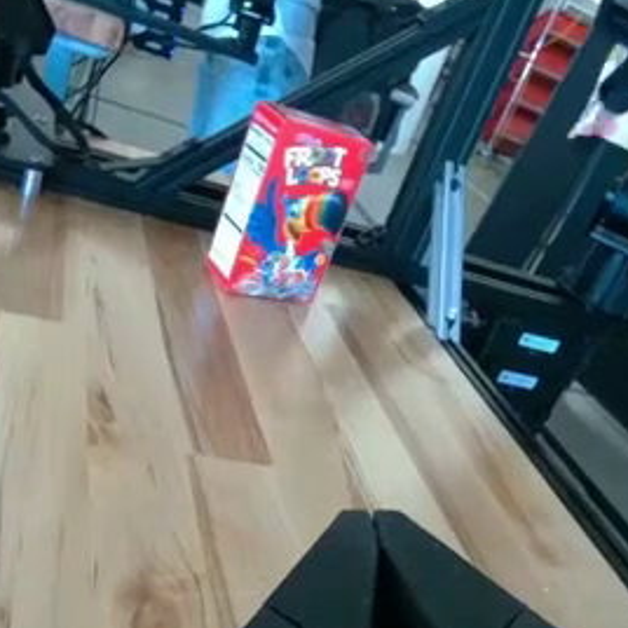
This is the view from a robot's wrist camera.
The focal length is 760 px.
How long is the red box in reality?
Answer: 122 millimeters
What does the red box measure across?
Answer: 79 millimeters
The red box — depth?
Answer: 482 millimeters
